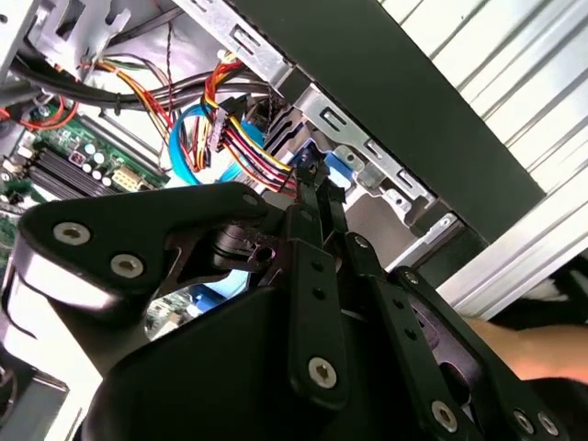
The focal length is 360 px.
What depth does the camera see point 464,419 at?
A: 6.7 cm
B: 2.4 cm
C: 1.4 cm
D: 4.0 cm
A: 6.7 cm
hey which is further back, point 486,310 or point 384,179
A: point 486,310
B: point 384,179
A: point 486,310
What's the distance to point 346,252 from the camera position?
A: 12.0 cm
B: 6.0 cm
A: 12.0 cm
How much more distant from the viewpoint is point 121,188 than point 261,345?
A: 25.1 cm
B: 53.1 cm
A: 25.1 cm
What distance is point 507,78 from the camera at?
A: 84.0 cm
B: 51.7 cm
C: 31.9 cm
C: 31.9 cm
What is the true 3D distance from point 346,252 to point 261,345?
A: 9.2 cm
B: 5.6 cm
B: 5.6 cm
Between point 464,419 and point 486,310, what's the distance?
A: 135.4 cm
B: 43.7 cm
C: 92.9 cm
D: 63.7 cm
B: 43.7 cm
